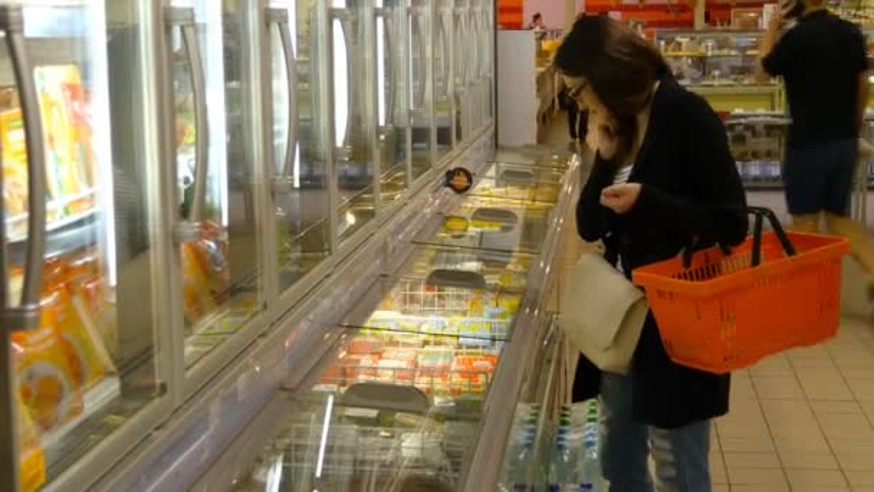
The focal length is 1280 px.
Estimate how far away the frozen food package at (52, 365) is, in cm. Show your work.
Edges: (41, 305), (82, 409)
Physical span: about 15.9 cm
Span in the image = sqrt((82 - 41)^2 + (409 - 305)^2) = 112 px
Distance = focal length * physical span / span in the image = 1280 * 15.9 / 112 = 181.7 cm
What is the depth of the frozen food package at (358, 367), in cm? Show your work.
Edges: (342, 367), (376, 367)
Physical span: about 8.0 cm
Span in the image = 376 - 342 = 34 px
Distance = focal length * physical span / span in the image = 1280 * 8.0 / 34 = 301.2 cm
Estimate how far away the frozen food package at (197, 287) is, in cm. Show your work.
Edges: (188, 241), (195, 322)
Physical span: about 15.8 cm
Span in the image = sqrt((195 - 188)^2 + (322 - 241)^2) = 81 px
Distance = focal length * physical span / span in the image = 1280 * 15.8 / 81 = 249.7 cm
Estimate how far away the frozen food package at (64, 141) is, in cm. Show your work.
Edges: (59, 64), (75, 214)
Physical span: about 22.1 cm
Span in the image = sqrt((75 - 59)^2 + (214 - 64)^2) = 151 px
Distance = focal length * physical span / span in the image = 1280 * 22.1 / 151 = 187.3 cm
